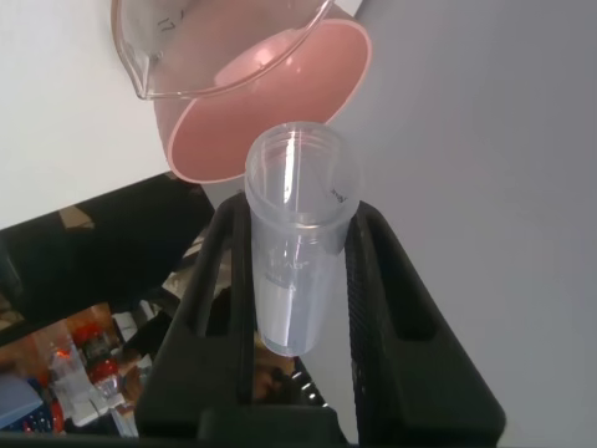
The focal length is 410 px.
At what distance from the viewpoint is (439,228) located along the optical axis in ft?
1.232

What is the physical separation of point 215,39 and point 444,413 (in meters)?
0.193

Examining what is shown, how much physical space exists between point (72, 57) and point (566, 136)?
30.4 cm

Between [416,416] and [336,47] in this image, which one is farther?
[336,47]

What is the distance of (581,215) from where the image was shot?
0.278 m

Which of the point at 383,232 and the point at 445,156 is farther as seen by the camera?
the point at 445,156

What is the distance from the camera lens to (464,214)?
350mm

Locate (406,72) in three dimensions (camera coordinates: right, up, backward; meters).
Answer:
(0.087, 0.124, -0.340)

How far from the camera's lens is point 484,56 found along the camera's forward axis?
0.942 feet

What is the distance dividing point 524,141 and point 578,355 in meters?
0.166

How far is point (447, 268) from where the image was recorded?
387mm

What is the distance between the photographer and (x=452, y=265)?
38.0 cm

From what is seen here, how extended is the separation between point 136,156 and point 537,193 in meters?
0.318

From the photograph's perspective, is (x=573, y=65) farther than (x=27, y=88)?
Yes

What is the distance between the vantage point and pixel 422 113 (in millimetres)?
344

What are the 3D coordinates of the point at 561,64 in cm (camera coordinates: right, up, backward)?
(15.6, 9.5, -25.4)

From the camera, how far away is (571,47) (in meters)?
0.247

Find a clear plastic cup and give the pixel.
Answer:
(297,237)
